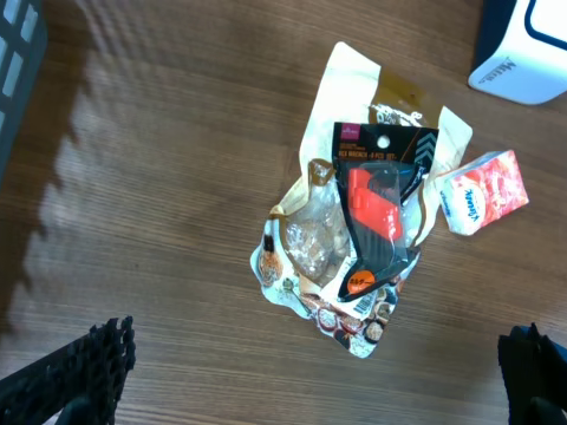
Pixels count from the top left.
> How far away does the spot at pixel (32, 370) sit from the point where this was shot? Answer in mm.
Close to 73 mm.
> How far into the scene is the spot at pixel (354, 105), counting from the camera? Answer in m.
The spot at pixel (354, 105) sits about 0.297 m away.
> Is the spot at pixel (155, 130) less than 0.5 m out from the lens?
yep
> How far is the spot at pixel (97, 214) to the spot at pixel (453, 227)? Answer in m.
~0.294 m
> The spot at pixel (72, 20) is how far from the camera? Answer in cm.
Somewhere near 30.1 cm.
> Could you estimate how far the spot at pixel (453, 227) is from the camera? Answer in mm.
About 333 mm from the camera.
